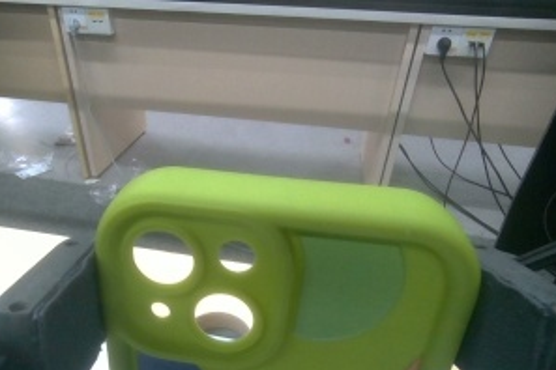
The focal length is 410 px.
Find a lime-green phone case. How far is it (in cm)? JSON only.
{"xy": [283, 350], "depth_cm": 7.8}
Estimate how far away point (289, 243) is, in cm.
6.8
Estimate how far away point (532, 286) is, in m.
0.067
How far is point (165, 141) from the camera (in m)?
2.067
